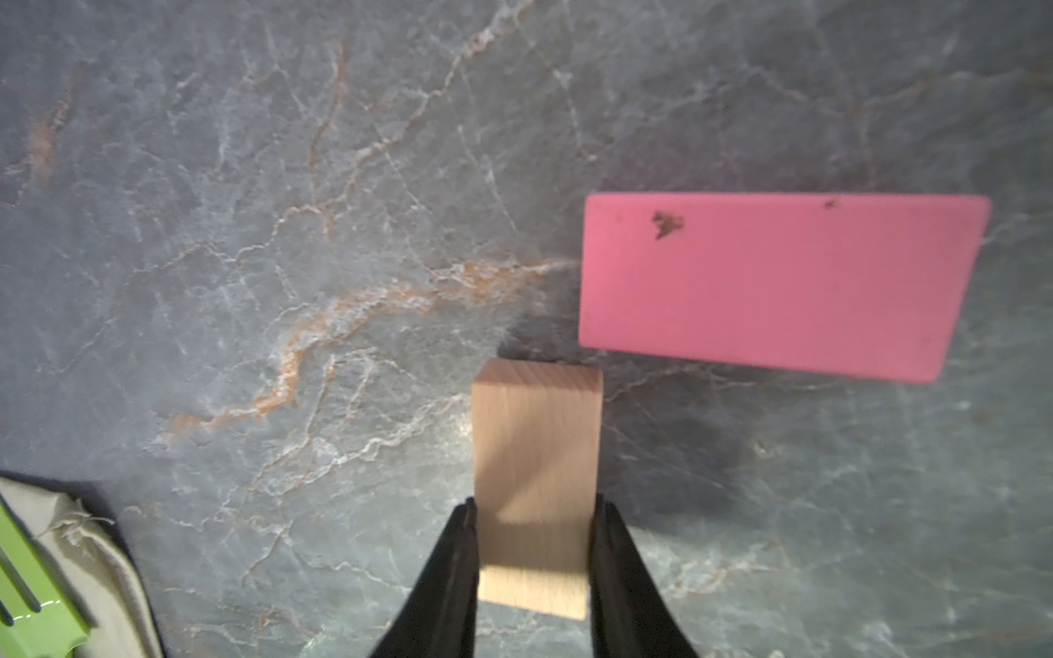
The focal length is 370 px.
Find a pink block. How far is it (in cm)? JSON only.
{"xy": [798, 282], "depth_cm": 6.3}
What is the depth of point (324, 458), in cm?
12.4
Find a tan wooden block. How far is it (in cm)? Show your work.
Pixel: (535, 403)
Endpoints: (475, 484), (595, 493)
Span in pixels = √((595 − 475)² + (493 − 484)²) = 120 px
Real span ≈ 2.8 cm
Distance = focal length × real span ÷ span in pixels = 370 × 2.8 ÷ 120 = 8.6 cm
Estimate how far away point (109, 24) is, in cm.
10.4
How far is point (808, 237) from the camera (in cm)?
6.1
